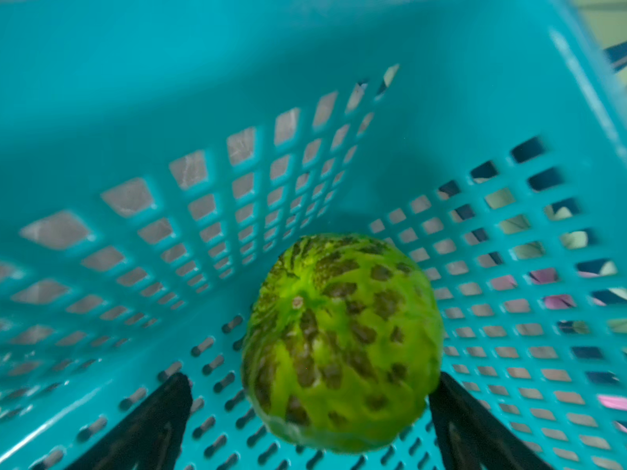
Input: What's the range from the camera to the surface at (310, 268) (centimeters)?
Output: 9.1 centimeters
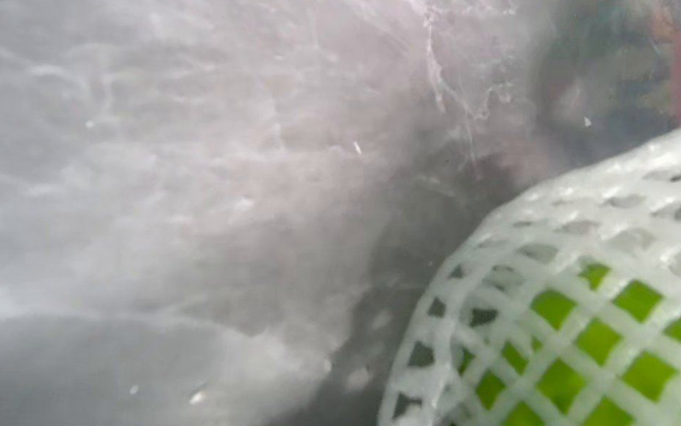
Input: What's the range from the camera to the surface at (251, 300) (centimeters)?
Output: 8.6 centimeters
